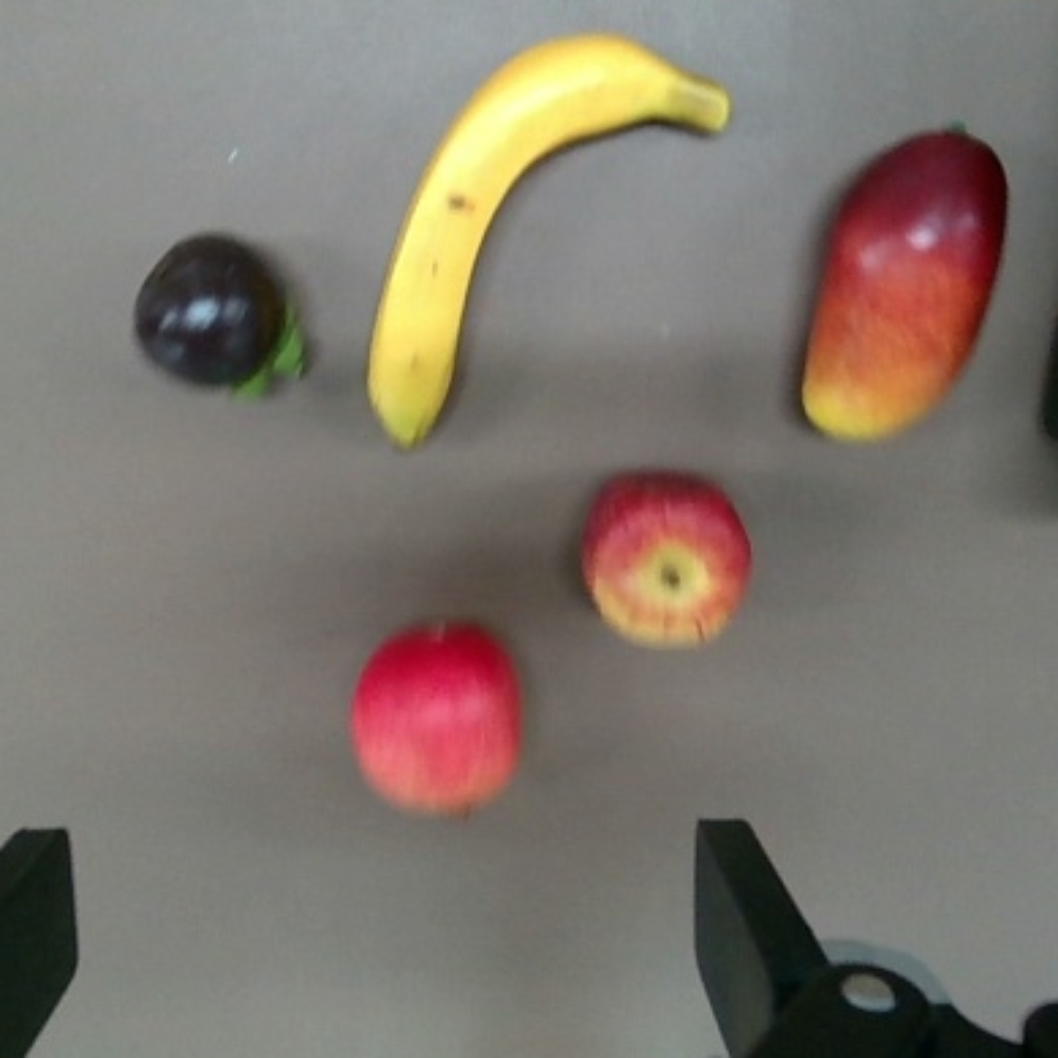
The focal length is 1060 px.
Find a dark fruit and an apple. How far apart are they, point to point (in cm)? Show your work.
Dark fruit: at (216, 327), depth: about 40.4 cm
Apple: at (662, 534), depth: about 41.1 cm
Gap in the image plane: about 19.0 cm
Depth gap = 41.1 - 40.4 = 0.7 cm
Straight-line distance = sqrt(gap in the image plane^2 + depth gap^2) = sqrt(19.0^2 + 0.7^2) = 19.0 cm
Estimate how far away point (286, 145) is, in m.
0.43
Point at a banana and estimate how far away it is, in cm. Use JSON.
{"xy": [567, 91], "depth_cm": 39.0}
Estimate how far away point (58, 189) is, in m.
0.45
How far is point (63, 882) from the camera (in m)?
0.15
